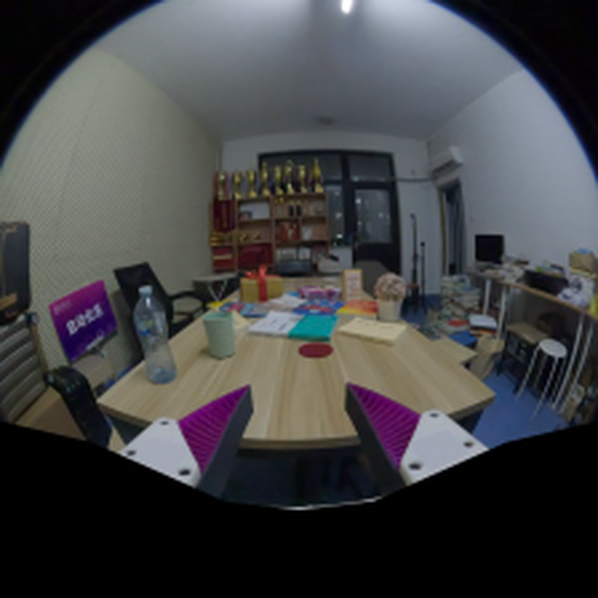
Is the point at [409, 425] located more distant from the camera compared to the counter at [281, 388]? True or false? false
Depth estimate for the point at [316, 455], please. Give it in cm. 31.3 cm
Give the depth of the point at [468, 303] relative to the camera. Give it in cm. 195.9 cm
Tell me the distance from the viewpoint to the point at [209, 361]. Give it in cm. 55.2 cm
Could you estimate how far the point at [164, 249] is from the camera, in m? 2.177 m
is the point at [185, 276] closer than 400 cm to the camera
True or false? true
